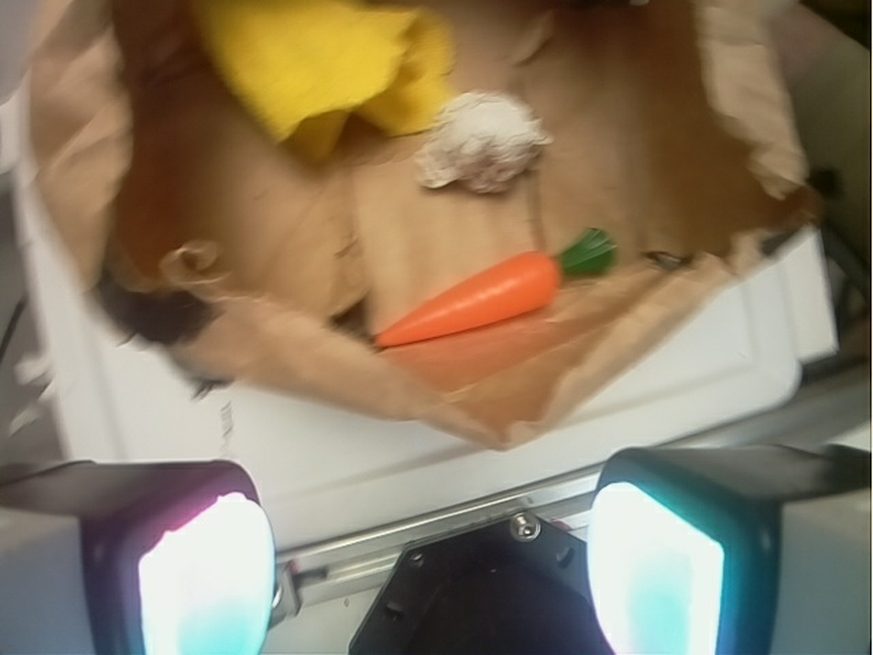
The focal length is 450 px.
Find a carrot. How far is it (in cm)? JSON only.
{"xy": [523, 283], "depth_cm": 23.4}
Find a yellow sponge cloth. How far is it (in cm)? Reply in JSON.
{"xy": [304, 62], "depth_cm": 19.8}
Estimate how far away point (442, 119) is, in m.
0.221
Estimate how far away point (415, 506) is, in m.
0.244
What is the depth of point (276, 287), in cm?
24.0
